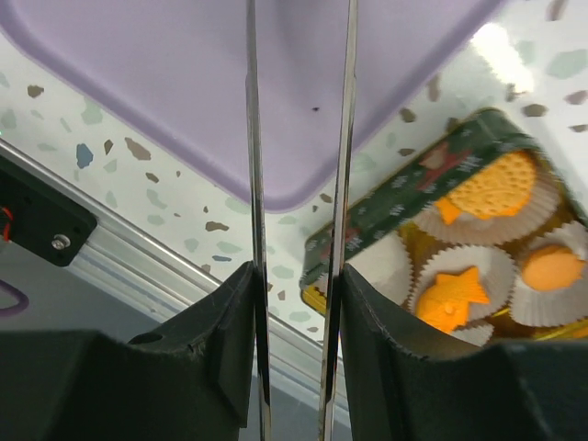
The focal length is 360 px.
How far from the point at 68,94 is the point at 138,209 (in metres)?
0.093

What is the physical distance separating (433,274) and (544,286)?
3.19 inches

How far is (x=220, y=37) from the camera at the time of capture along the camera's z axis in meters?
0.205

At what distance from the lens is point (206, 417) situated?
68mm

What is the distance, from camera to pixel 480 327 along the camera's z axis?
0.291 m

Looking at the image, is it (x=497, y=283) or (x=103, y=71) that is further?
(x=497, y=283)

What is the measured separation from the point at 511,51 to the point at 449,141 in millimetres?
56

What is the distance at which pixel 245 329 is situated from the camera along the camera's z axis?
108mm

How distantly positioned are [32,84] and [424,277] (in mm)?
305

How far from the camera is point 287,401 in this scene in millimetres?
430

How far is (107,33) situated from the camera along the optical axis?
0.685 ft

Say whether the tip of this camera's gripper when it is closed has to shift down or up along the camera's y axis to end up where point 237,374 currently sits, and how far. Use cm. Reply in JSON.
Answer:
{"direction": "down", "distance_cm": 2.2}

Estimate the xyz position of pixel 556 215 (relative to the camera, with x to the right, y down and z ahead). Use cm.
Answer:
(16.6, -0.7, 23.2)

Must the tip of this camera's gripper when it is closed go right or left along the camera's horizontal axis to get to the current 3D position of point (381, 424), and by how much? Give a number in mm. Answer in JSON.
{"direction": "right", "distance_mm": 17}

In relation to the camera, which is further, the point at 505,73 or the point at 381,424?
the point at 505,73

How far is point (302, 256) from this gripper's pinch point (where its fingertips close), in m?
0.152

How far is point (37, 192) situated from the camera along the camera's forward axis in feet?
0.879

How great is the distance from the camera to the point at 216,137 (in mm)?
242

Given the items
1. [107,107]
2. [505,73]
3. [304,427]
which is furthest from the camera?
[304,427]

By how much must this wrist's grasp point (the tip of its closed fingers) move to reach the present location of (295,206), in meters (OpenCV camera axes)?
(-0.003, -0.032, 0.112)

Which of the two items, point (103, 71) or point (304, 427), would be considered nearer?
point (103, 71)

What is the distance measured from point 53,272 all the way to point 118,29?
23.5cm

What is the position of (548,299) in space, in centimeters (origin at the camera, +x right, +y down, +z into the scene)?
(19.3, 5.8, 27.9)

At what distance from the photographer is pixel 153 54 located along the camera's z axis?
214mm

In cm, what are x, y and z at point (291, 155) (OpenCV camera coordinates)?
(-0.6, -4.8, 24.5)

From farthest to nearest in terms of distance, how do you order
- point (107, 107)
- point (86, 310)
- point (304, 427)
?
point (304, 427), point (86, 310), point (107, 107)

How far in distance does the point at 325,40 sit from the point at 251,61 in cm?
4.4
